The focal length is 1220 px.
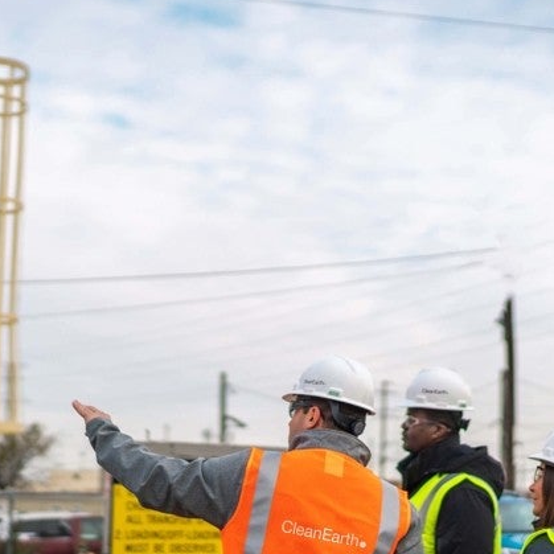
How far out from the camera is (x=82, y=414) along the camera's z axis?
4.19m

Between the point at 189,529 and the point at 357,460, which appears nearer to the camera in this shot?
the point at 357,460

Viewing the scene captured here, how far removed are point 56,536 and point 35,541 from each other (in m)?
1.38

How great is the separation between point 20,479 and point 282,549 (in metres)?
54.9

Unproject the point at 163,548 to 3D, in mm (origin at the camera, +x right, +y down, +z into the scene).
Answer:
(-842, 2009, 8954)

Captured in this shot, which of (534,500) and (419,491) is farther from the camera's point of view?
(419,491)

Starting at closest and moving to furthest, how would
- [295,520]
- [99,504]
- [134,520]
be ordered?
[295,520] → [134,520] → [99,504]

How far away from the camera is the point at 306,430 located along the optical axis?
4194 millimetres

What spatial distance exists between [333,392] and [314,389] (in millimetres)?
74

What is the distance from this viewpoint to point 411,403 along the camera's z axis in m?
5.77

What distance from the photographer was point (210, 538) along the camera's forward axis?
9.07m

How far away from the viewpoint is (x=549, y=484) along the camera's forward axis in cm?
413

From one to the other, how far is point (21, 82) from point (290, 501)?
990cm

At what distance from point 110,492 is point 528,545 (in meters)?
5.58

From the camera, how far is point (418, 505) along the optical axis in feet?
17.9

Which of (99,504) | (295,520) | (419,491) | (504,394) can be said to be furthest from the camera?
(99,504)

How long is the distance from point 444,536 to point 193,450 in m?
4.16

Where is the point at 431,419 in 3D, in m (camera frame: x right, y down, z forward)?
(0.72, 0.67, 5.72)

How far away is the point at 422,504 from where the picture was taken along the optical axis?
17.8ft

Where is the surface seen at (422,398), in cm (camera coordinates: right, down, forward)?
(68, 57, 574)

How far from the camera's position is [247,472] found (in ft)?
12.8

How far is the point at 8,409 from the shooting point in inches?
495

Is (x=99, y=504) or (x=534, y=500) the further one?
(x=99, y=504)
